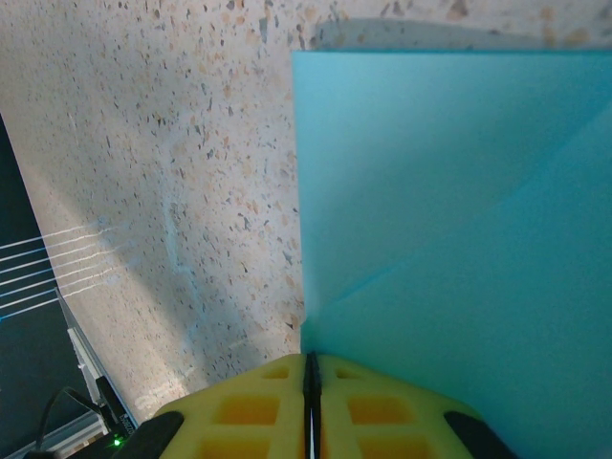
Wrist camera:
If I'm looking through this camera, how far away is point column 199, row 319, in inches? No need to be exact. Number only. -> 6
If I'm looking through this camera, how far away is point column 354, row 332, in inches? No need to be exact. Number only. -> 3
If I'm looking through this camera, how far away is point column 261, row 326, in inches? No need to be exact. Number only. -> 4
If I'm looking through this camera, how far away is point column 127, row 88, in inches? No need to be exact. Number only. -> 5
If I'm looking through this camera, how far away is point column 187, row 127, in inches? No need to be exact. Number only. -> 4
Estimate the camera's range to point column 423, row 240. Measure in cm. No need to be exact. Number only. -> 6
